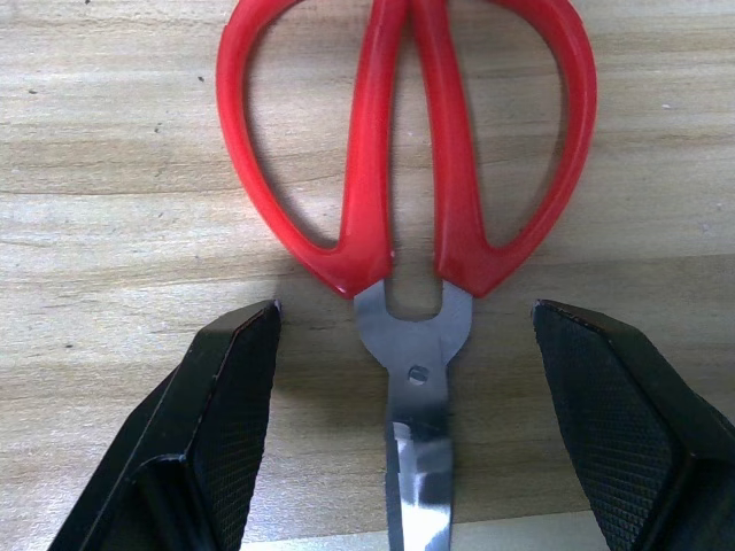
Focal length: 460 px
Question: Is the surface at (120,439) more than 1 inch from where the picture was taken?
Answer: Yes.

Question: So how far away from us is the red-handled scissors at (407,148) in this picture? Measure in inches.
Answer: Around 4.3 inches.

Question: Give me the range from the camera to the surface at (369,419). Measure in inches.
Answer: Around 4.0 inches.

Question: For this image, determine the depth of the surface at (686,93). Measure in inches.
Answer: Around 4.5 inches.

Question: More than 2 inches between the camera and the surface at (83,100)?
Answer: Yes.

